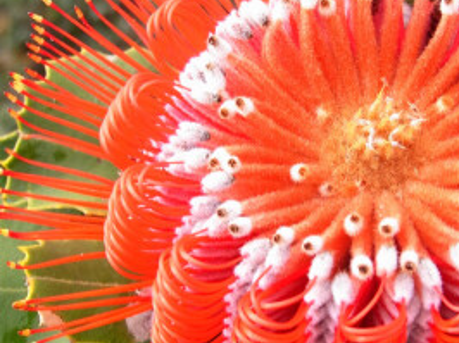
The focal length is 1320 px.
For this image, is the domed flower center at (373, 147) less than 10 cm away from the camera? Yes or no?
No
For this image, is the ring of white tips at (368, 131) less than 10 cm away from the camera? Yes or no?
No
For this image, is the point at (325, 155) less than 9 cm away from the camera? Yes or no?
No
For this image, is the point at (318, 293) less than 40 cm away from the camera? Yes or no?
Yes
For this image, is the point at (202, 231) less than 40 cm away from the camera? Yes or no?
Yes
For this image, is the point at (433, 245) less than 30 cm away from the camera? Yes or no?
Yes
